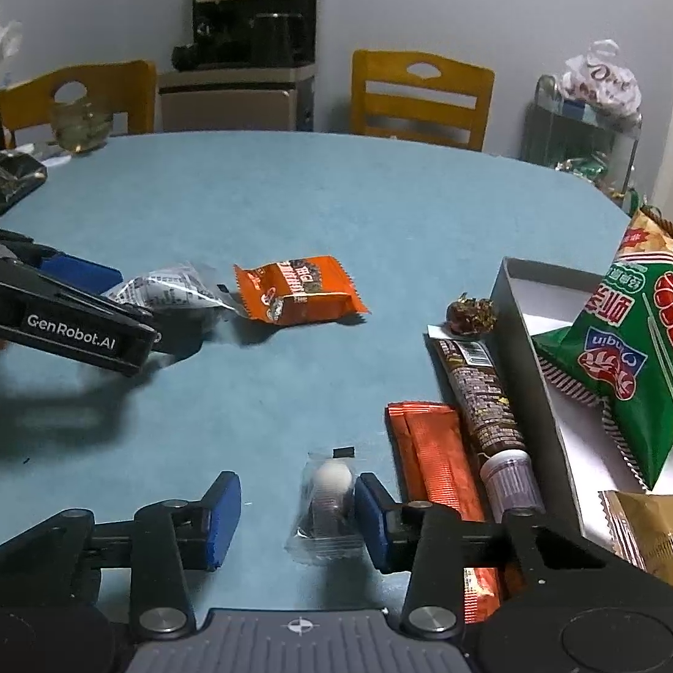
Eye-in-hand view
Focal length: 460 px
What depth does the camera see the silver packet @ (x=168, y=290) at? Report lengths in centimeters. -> About 22.4cm.
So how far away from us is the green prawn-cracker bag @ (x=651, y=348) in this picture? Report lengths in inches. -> About 6.0in.
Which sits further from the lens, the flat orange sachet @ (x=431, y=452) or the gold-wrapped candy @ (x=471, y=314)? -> The gold-wrapped candy.
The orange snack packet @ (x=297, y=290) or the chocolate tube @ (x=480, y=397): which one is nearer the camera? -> The chocolate tube.
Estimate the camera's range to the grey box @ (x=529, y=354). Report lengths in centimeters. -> About 18.3cm.
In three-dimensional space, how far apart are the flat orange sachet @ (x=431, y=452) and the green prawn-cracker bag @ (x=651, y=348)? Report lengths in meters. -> About 0.110m.
